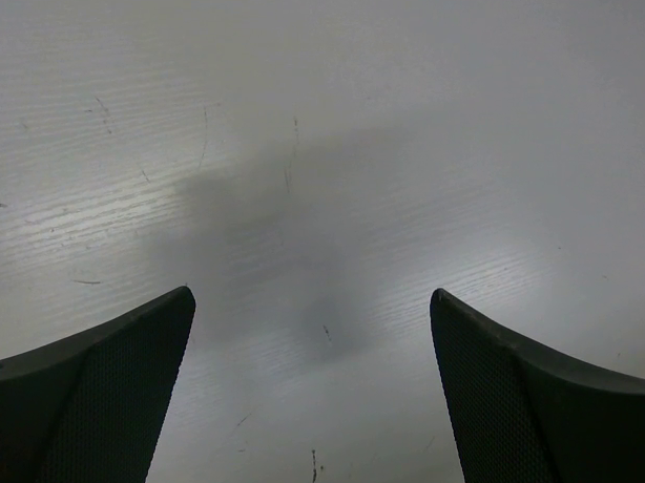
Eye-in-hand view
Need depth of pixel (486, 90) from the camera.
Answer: 291 mm.
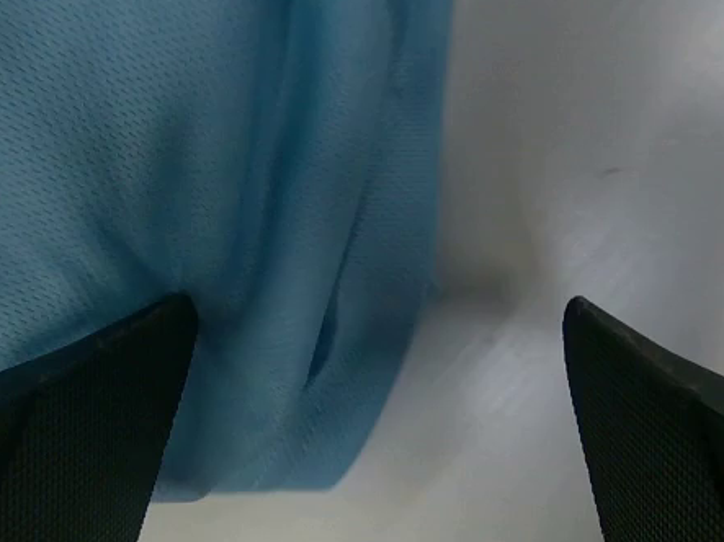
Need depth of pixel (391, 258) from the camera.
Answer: 161 mm.
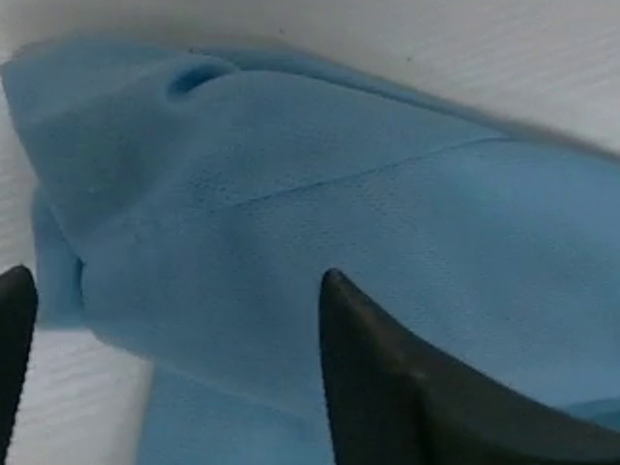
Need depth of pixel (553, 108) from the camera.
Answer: 232 mm.
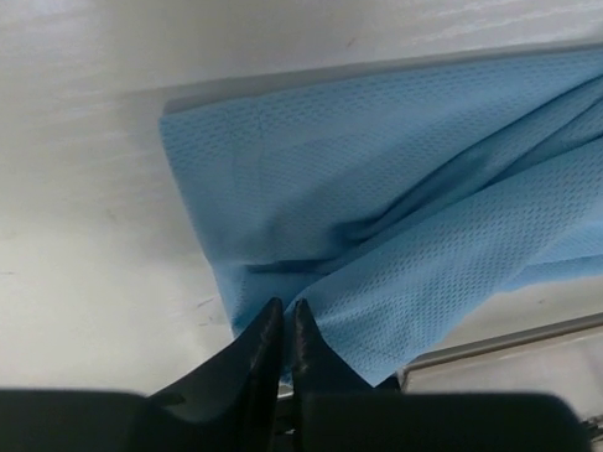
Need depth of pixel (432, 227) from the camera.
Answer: 143 mm.
